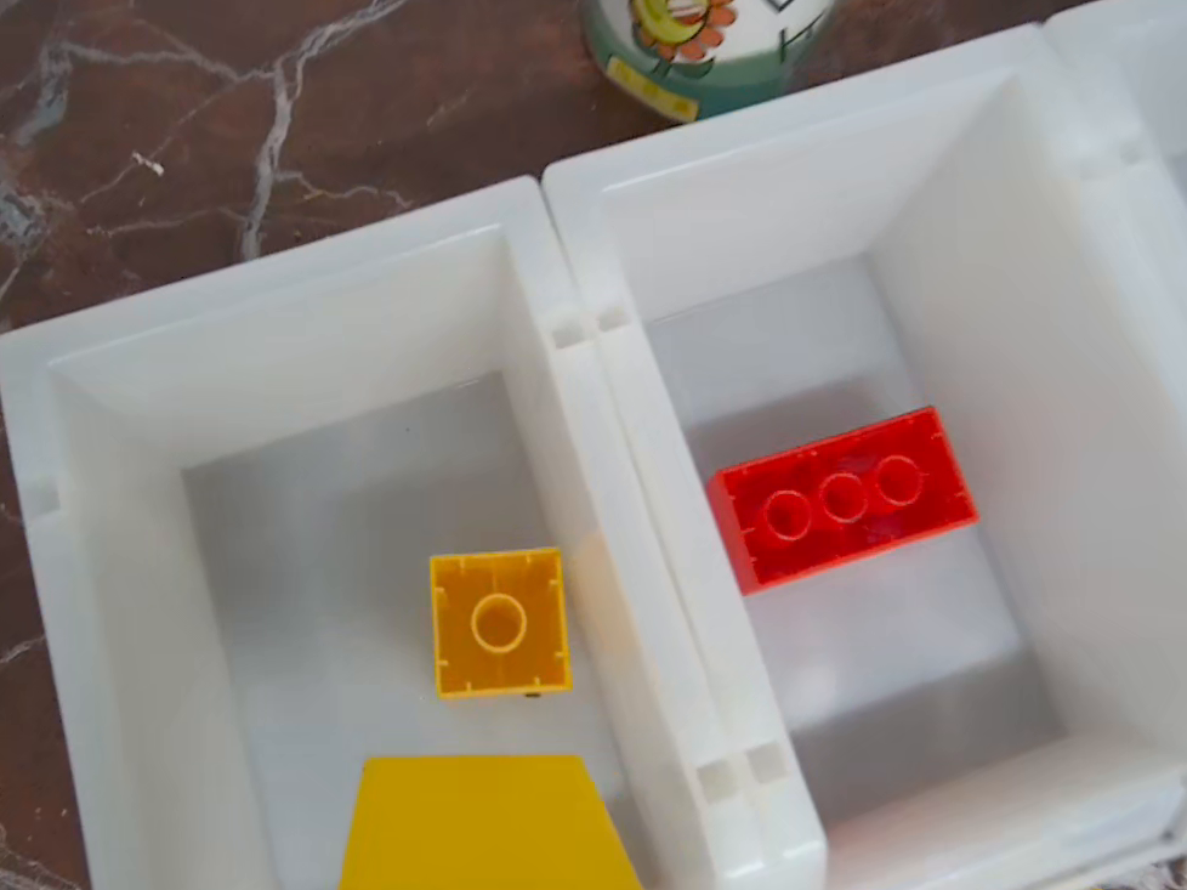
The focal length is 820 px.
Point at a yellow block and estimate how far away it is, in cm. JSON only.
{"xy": [501, 638], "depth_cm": 19.7}
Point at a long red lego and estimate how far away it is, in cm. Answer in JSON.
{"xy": [865, 492], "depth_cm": 21.8}
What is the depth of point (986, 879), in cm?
18.7
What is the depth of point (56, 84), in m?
0.272
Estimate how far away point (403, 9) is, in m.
0.278
